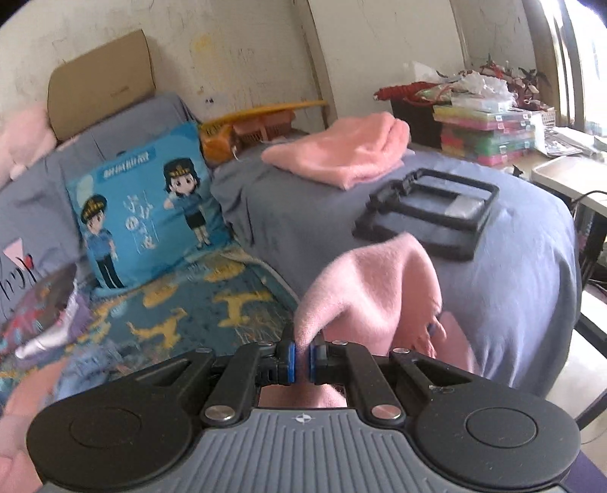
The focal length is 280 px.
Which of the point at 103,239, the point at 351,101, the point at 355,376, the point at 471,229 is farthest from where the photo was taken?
the point at 351,101

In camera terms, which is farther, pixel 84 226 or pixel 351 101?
pixel 351 101

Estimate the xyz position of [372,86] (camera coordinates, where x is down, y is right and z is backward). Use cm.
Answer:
(-48.1, 18.2, -63.9)

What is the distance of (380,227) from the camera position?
9.46 inches

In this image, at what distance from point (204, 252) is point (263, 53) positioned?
787mm

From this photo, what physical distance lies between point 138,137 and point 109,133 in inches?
3.84

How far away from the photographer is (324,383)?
3.71 inches

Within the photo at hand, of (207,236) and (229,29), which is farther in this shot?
(229,29)

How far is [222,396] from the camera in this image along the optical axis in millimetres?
62

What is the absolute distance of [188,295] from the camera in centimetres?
51.0

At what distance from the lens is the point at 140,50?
54.9cm

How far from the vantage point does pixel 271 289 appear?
0.48 metres

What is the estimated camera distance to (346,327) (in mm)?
130

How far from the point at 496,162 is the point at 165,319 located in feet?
2.13

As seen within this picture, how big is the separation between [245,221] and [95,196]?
1.385 ft

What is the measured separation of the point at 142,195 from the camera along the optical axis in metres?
0.58

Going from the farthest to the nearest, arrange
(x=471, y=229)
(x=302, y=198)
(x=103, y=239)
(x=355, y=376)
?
(x=103, y=239) → (x=302, y=198) → (x=471, y=229) → (x=355, y=376)

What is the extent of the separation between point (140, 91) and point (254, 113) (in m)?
0.38

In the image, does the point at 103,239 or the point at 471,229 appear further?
the point at 103,239

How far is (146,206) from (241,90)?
22.89 inches

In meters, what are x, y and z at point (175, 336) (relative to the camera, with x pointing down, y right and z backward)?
(0.117, -0.210, -0.413)

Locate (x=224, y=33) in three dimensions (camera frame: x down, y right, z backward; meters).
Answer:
(-0.827, -0.289, -0.725)

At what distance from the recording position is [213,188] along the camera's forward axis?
595mm
